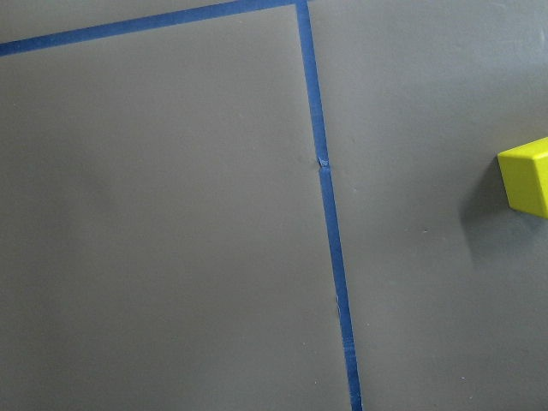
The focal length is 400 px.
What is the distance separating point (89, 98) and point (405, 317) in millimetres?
326

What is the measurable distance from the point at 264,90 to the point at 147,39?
0.102m

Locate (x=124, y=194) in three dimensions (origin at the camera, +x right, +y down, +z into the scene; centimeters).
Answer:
(-12.7, -1.1, 33.9)

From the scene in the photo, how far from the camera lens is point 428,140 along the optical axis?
328 millimetres

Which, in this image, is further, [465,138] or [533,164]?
[465,138]

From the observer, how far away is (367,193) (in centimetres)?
33.5

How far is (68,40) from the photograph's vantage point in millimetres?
323

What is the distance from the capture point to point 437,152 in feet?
1.079

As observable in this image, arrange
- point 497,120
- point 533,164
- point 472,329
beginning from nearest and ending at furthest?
point 533,164 < point 497,120 < point 472,329

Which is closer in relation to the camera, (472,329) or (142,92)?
(142,92)

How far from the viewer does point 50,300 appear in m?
0.353

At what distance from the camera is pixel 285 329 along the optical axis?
1.154 feet

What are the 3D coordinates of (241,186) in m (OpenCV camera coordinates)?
(-0.028, -0.018, 0.336)

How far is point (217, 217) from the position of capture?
340mm

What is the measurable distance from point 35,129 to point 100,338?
0.622ft

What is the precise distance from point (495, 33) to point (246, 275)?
0.282 m

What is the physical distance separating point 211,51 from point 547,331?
374 mm

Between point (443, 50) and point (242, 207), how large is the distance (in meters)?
0.206

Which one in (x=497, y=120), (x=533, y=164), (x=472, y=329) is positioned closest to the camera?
(x=533, y=164)

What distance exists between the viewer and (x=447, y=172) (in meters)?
0.331

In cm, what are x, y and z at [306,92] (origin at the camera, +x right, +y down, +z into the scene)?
(2.7, -9.4, 32.4)

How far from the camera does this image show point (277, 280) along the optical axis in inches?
13.62
